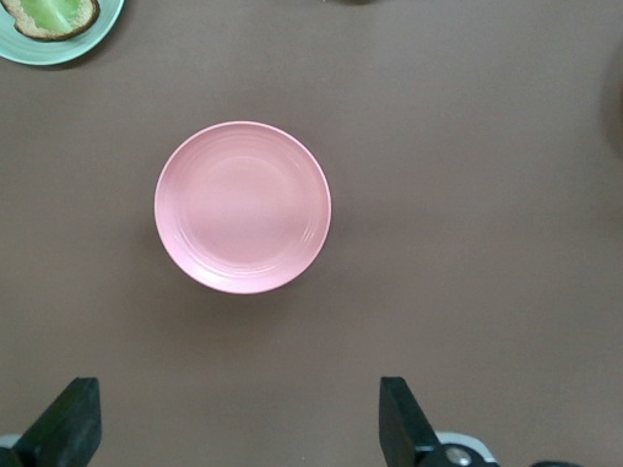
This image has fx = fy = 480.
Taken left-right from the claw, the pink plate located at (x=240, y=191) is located 2.5 cm left.
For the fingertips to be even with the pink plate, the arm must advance 39.1 cm.
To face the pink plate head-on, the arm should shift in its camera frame up.
